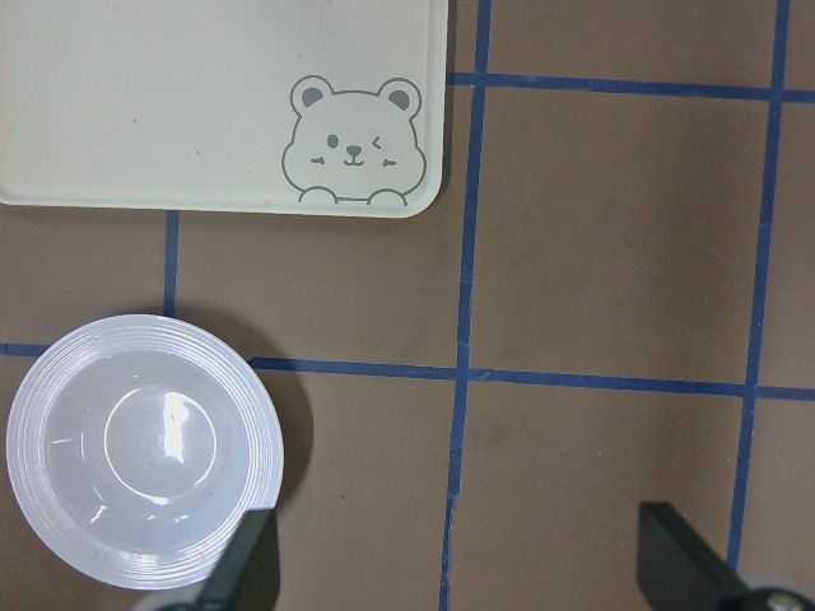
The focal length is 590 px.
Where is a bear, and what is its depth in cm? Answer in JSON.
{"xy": [352, 152], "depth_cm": 47.9}
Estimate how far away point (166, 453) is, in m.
0.497
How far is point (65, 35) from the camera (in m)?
0.476
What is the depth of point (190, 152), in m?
0.481
